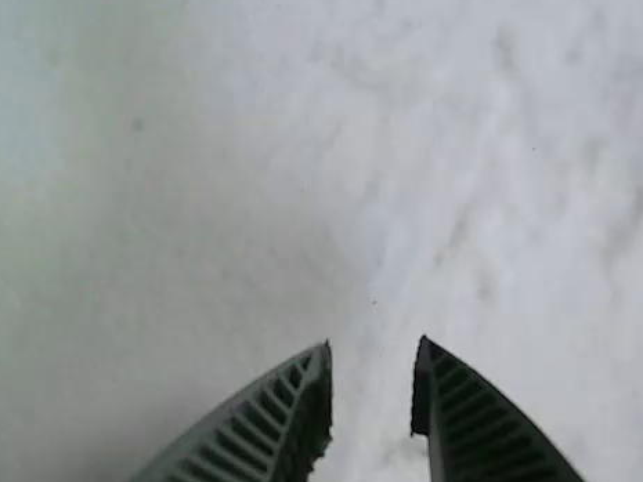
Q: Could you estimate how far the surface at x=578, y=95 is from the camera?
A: Roughly 16.5 cm.
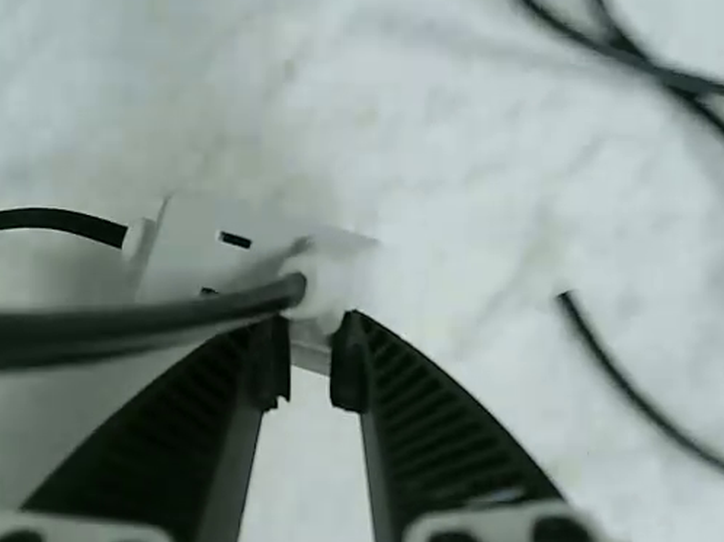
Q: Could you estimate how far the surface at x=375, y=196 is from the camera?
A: Roughly 18.6 cm.
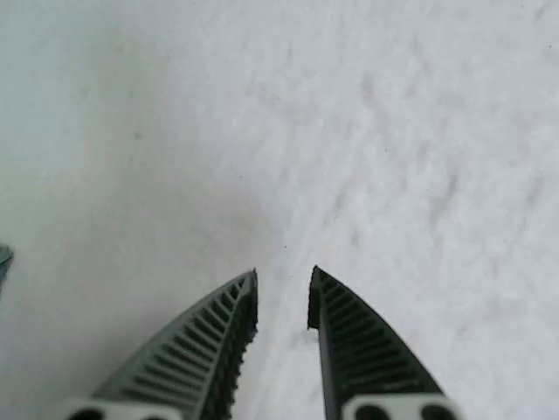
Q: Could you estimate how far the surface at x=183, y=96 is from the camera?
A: Roughly 18.7 cm.
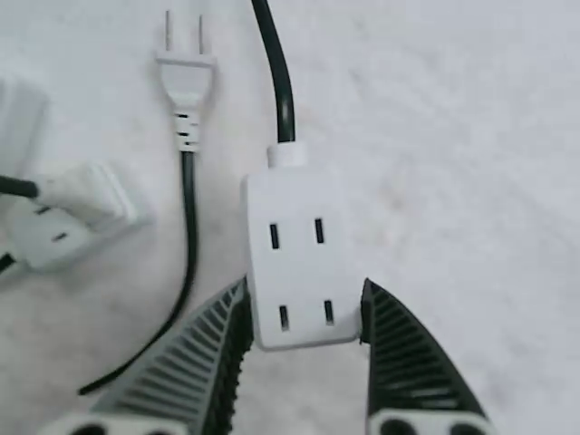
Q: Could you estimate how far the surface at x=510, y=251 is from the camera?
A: Roughly 16.8 cm.
